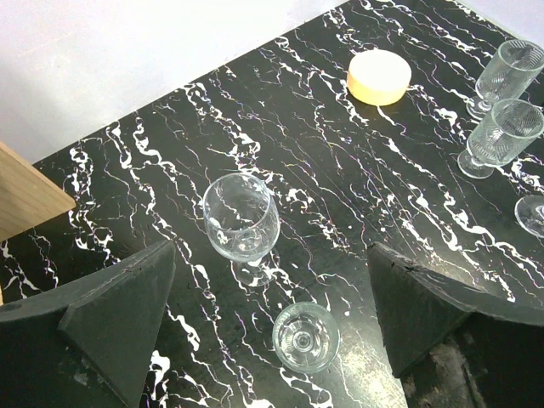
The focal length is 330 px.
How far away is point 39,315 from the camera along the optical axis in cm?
6.6

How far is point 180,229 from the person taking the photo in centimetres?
50.9

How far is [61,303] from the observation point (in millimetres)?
78

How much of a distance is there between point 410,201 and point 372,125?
0.514 ft

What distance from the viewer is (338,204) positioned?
0.516 m

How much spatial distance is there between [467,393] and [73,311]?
9.1 centimetres

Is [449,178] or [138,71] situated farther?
[138,71]

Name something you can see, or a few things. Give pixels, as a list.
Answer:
- small clear ring (306, 339)

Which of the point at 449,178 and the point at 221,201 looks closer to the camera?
the point at 221,201

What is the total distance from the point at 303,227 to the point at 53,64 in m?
0.437

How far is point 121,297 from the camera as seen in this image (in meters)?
0.097

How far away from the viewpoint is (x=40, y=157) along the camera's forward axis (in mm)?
574

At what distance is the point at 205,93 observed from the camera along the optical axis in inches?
24.79

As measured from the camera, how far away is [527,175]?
52.4 cm

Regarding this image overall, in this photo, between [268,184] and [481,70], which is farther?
[481,70]

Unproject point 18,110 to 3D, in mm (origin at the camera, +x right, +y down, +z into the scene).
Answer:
(-383, -146, 493)

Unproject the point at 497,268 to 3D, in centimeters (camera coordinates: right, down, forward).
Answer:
(31.7, 8.6, 46.2)

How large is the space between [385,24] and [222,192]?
602 mm
